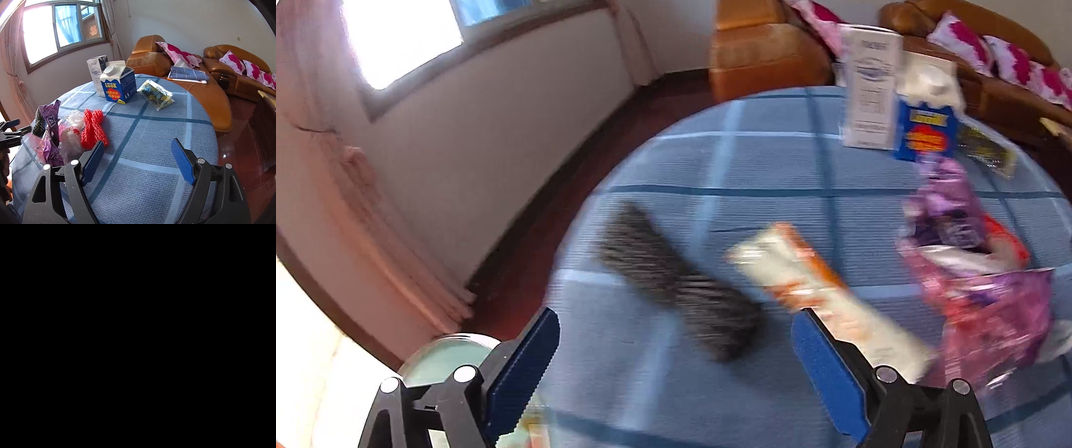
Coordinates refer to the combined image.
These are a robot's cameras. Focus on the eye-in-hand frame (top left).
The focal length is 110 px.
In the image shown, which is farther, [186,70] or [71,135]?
[186,70]

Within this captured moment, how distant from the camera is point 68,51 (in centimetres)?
115.7

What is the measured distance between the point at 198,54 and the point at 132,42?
151.8 centimetres

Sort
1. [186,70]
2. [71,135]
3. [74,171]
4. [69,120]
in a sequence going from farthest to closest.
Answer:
[186,70] > [69,120] > [71,135] > [74,171]

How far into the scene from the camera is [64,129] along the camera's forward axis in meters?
0.175

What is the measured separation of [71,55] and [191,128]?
70.28 inches

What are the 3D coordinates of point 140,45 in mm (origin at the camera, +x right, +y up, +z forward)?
(49, 863, 1158)

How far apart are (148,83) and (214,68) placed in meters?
1.444

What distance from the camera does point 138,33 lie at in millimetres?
1926

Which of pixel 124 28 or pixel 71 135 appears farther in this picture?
pixel 124 28

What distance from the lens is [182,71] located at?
3.008ft

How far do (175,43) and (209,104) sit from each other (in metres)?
1.940

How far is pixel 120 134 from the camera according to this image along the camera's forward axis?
19.8cm

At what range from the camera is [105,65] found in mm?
274

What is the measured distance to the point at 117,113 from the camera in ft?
0.839

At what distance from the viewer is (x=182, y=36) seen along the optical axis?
1.665m

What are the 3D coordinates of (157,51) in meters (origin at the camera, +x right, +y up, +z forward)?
(0.251, 0.728, 1.100)
